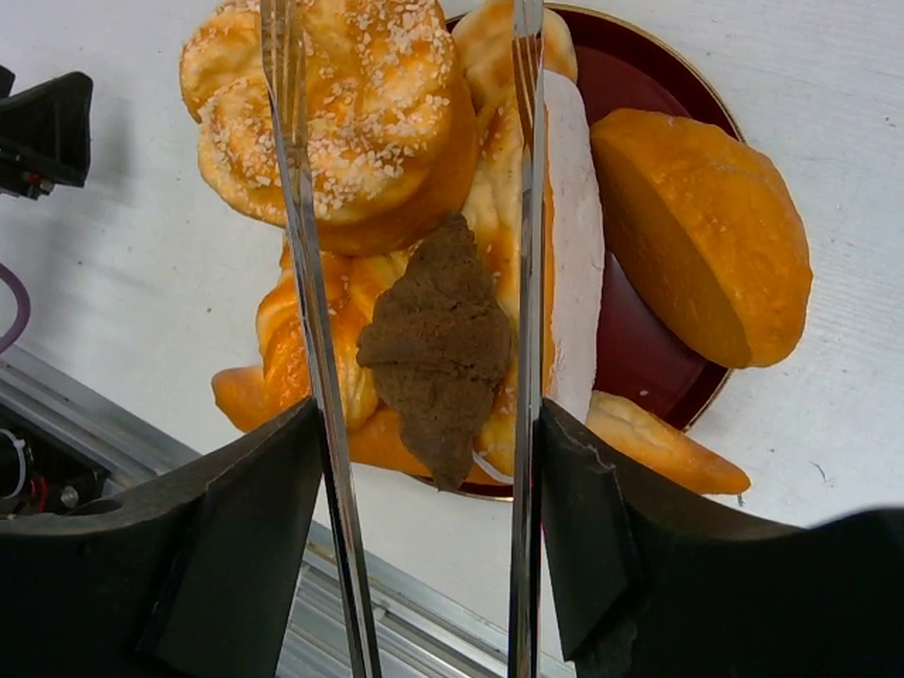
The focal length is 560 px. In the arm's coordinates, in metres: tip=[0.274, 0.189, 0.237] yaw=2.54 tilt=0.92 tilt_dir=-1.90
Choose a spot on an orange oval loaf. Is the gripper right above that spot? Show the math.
Orange oval loaf: pixel (704, 226)
Spot straight below the gripper: (517, 382)
Gap right in the picture ≈ 0.077 m
Gap up in the picture ≈ 0.068 m
Picture right, in the arm's axes = (cos(yaw), sin(yaw)) = (cos(2.54), sin(2.54)) = (-0.824, 0.566)
Picture up, in the arm's axes = (-sin(yaw), cos(yaw)) = (-0.566, -0.824)
Move = gap right × picture right + gap up × picture up = 0.077 × (-0.824, 0.566) + 0.068 × (-0.566, -0.824) = (-0.102, -0.012) m
New position = tip + move = (0.274, 0.189) + (-0.102, -0.012) = (0.172, 0.177) m
Distance to move = √((-0.102)² + (-0.012)²) = 0.103 m
Lined up (within 0.02 m)? 0.103 ≥ 0.02, so no
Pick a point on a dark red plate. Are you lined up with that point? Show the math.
Dark red plate: pixel (629, 69)
Spot straight below the gripper: (517, 382)
Gap right in the picture ≈ 0.042 m
Gap up in the picture ≈ 0.181 m
Picture right, in the arm's axes = (cos(yaw), sin(yaw)) = (cos(2.54), sin(2.54)) = (-0.824, 0.566)
Picture up, in the arm's axes = (-sin(yaw), cos(yaw)) = (-0.566, -0.824)
Move = gap right × picture right + gap up × picture up = 0.042 × (-0.824, 0.566) + 0.181 × (-0.566, -0.824) = (-0.137, -0.125) m
New position = tip + move = (0.274, 0.189) + (-0.137, -0.125) = (0.137, 0.064) m
Distance to move = √((-0.137)² + (-0.125)²) = 0.185 m
Lined up (within 0.02 m)? 0.185 ≥ 0.02, so no
